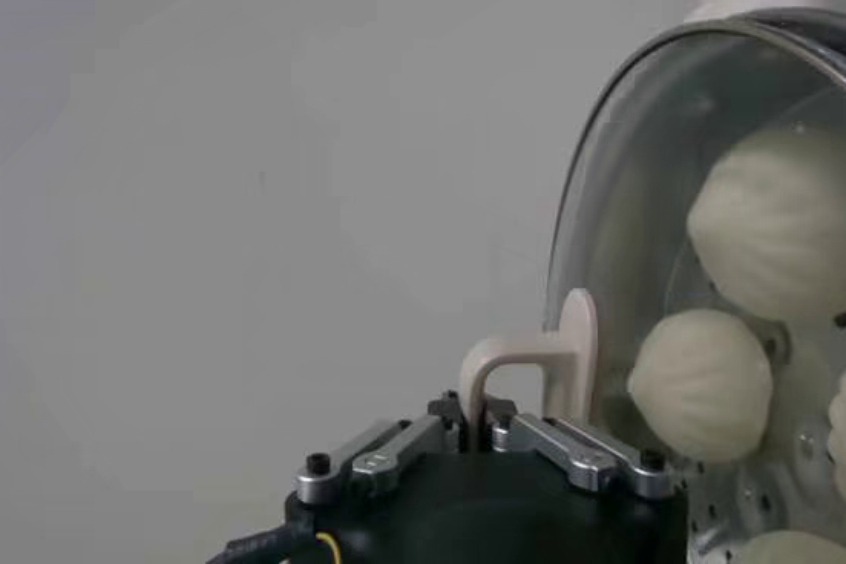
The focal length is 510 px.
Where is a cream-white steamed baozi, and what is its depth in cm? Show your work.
Position in the image: (702, 373)
Opposite edges: (678, 451), (730, 316)
Apparent size = √((730 - 678)² + (451 - 316)²) = 145 px
Physical size ≈ 7.1 cm
Depth = focal length × physical size / apparent size = 510 × 7.1 / 145 = 25.0 cm
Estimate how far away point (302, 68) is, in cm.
45.3
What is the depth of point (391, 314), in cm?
47.5
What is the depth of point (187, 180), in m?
0.454
